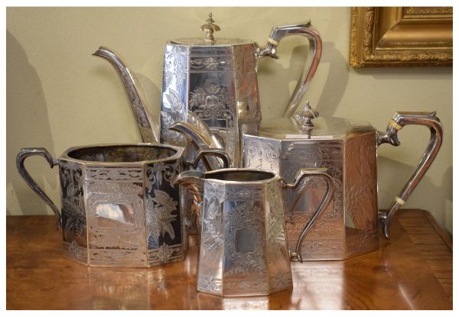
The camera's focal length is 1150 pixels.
The silver teapot at column 212, row 85 less wide than 9.9 centimetres? Yes or no?
Answer:
no
length the teapot lid at column 311, row 126 please
Answer:
12 centimetres
What depth would a depth sensor at the camera report for the teapot lid at column 311, row 126?
Answer:
124 centimetres
Report the depth value at the silver teapot at column 212, row 85.
Answer:
128 centimetres
